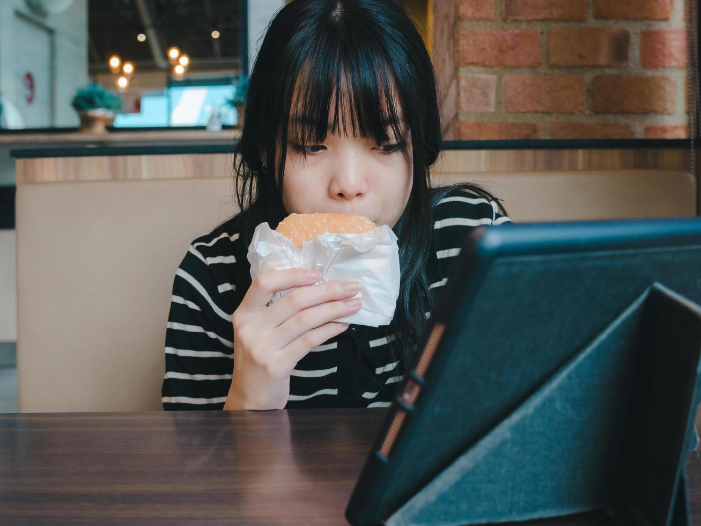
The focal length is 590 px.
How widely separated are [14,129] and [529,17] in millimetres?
4149

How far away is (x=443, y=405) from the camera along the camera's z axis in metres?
0.31

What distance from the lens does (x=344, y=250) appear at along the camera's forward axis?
807mm

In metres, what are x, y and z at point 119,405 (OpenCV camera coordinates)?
(-0.52, 0.32, 1.32)

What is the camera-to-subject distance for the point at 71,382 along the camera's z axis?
132cm

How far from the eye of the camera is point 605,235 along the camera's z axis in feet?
0.92

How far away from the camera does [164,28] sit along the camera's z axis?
5.21 m

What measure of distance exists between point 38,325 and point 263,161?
703 mm

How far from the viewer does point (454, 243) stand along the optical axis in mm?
1159

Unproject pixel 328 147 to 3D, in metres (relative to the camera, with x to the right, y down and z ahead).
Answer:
(-0.03, -0.18, 0.90)

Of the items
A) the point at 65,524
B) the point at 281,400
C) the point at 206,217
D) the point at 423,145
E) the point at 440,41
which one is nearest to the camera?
the point at 65,524

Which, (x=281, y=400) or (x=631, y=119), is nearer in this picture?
(x=281, y=400)

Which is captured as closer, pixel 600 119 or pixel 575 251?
pixel 575 251

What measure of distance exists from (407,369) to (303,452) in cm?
23

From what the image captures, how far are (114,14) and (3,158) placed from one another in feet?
5.31

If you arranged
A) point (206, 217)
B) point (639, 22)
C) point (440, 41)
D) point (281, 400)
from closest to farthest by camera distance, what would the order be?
point (281, 400) → point (206, 217) → point (639, 22) → point (440, 41)

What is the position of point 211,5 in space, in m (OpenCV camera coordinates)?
(-1.19, -2.19, 4.99)

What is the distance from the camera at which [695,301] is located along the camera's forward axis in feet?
1.17

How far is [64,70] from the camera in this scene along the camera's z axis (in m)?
5.10

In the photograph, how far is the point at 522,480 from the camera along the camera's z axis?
0.37 m

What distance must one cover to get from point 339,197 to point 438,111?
308 millimetres

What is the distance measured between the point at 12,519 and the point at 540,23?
66.9 inches

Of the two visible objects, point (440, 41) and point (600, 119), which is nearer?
point (600, 119)
